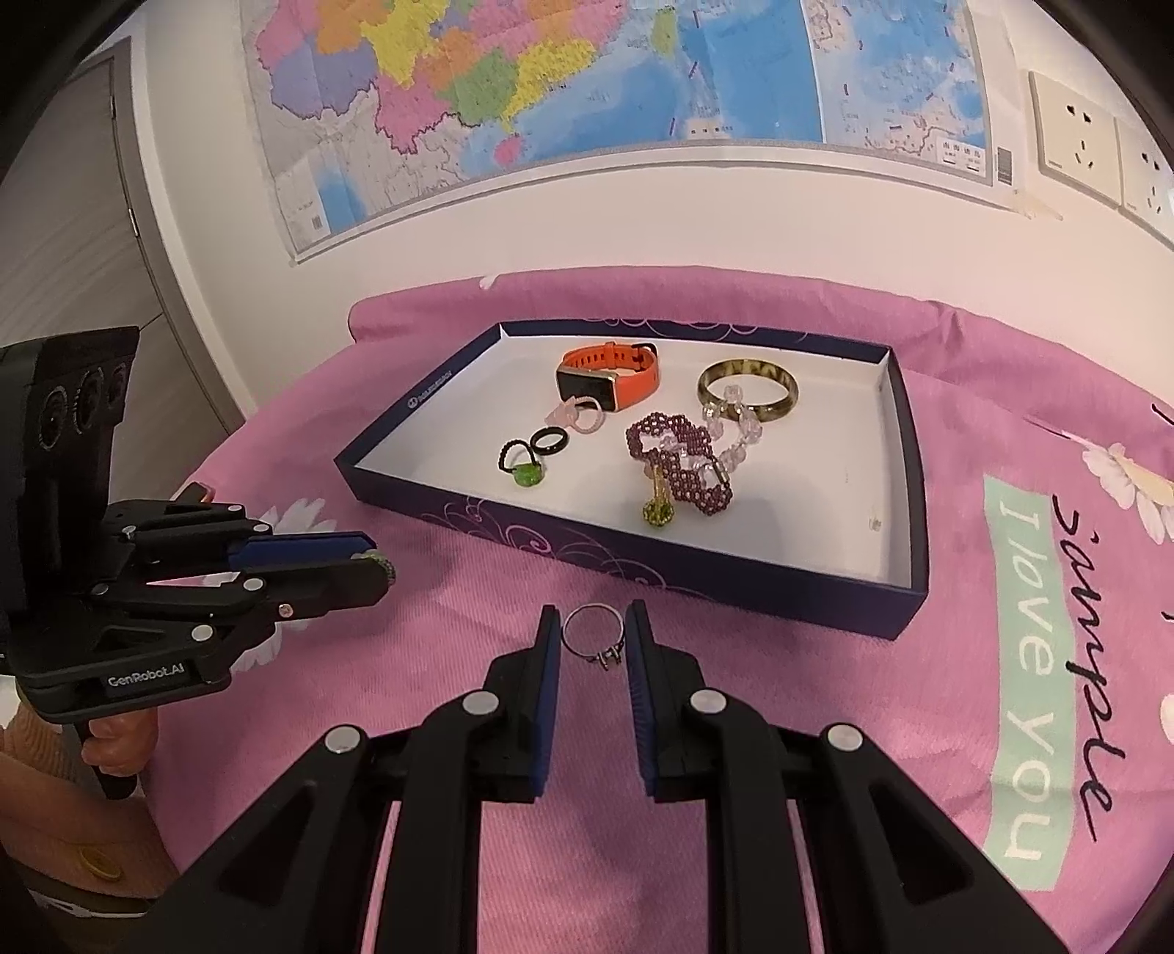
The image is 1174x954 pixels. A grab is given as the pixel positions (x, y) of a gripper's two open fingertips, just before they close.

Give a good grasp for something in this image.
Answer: [[524, 449], [536, 509]]

